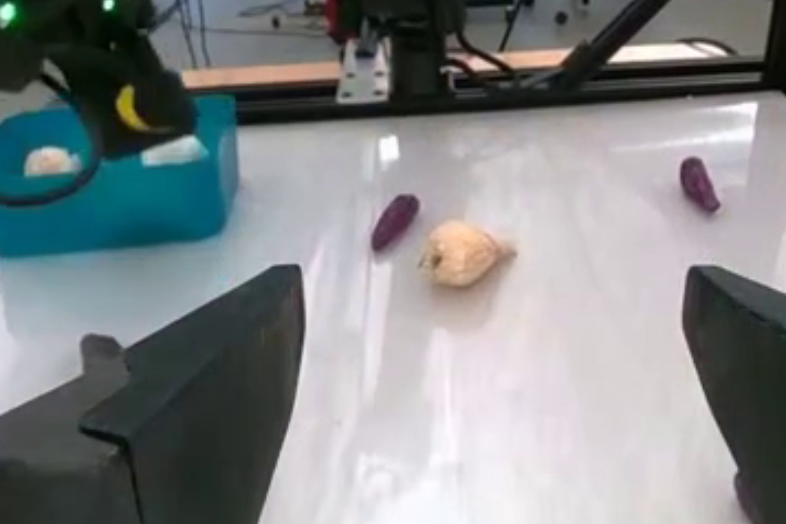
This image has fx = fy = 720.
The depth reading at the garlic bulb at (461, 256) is 44 cm.
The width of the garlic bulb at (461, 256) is 4 cm.
